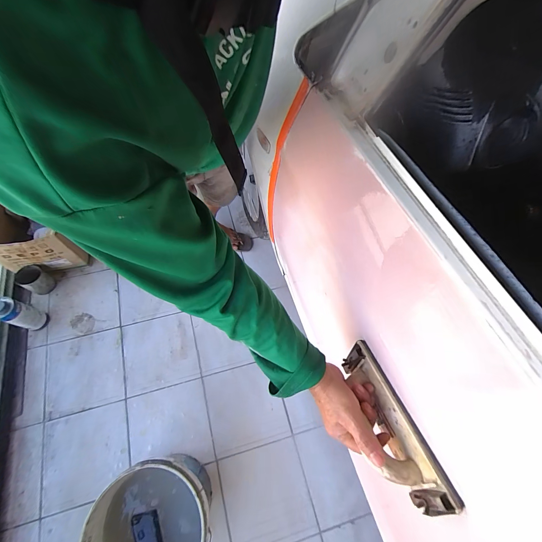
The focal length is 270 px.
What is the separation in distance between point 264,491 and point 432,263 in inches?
40.27

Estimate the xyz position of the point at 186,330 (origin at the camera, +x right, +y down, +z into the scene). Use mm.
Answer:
(-373, 265, 1175)

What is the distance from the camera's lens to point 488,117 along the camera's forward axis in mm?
409

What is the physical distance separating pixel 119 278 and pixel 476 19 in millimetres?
1335

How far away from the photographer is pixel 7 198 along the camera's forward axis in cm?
17.9

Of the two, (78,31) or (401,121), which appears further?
(401,121)

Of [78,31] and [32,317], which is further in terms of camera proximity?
[32,317]

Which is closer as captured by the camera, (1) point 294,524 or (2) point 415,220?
(2) point 415,220

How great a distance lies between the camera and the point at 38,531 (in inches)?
34.80

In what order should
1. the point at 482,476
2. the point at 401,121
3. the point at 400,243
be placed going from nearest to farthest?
1. the point at 482,476
2. the point at 400,243
3. the point at 401,121

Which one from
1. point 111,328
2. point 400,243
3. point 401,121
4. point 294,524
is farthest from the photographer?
point 111,328

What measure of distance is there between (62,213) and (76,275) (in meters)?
1.23

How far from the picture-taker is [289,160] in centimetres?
62.9

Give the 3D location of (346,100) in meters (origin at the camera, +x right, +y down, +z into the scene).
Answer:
(0.125, -0.283, 0.462)

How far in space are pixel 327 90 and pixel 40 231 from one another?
1.24m

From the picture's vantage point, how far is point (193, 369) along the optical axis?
113.0 cm

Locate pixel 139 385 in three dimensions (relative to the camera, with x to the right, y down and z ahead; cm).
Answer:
(-53.6, 46.5, 107.8)

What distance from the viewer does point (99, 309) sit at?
3.809 feet

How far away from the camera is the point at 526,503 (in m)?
0.28

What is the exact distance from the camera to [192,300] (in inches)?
12.97

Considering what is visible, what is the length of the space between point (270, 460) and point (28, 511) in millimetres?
848

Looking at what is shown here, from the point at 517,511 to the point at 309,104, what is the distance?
63.4 centimetres

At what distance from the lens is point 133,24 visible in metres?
0.17
